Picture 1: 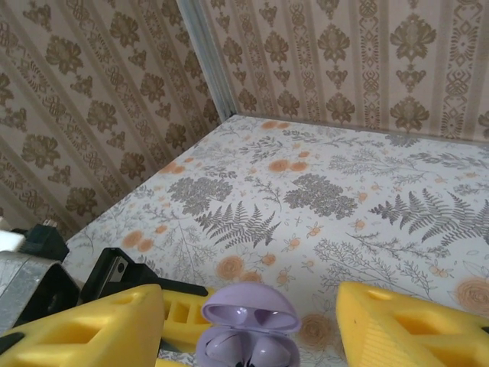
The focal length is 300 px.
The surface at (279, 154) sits 62 cm from the camera.
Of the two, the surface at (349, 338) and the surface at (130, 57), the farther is the surface at (130, 57).
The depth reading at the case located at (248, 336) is 14 cm.
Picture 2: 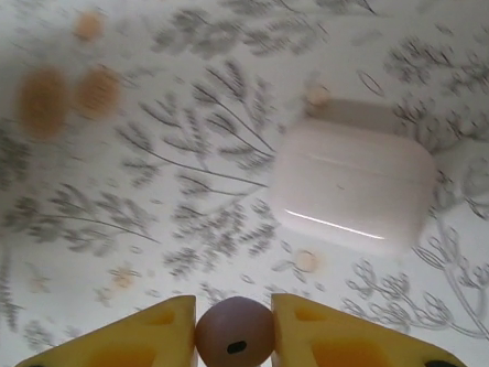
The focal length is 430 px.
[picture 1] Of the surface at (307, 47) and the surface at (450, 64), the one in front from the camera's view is the surface at (450, 64).
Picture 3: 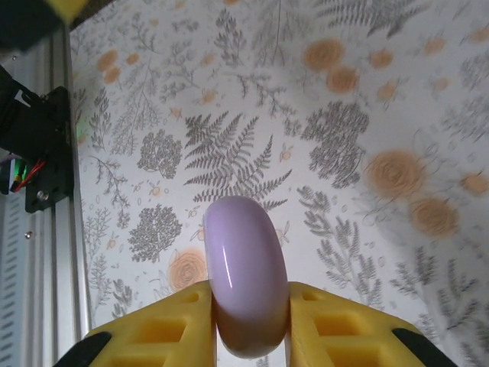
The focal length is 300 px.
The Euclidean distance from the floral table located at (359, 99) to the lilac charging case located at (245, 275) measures 24 cm.
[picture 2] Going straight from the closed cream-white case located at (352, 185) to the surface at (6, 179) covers 21 cm.
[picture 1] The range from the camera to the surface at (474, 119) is 49 cm.
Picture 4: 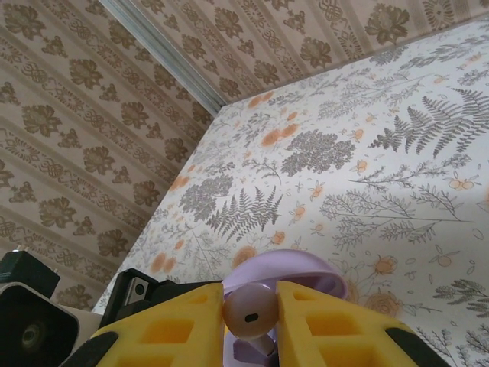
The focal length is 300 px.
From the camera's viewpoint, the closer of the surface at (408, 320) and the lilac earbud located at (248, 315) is the lilac earbud located at (248, 315).
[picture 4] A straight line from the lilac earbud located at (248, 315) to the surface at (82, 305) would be 72 cm long.
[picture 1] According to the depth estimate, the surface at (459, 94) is 48 cm from the camera.
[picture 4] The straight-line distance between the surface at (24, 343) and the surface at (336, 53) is 61 cm.
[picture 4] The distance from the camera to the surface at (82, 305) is 66 cm.
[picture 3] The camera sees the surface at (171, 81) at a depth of 38 cm.
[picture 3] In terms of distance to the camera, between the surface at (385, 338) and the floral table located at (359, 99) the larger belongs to the floral table located at (359, 99).
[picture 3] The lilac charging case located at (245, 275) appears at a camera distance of 8 cm.
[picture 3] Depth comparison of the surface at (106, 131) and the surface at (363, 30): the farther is the surface at (106, 131).
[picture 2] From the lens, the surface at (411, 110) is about 17 cm away.
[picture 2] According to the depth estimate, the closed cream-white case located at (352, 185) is 16 cm from the camera.
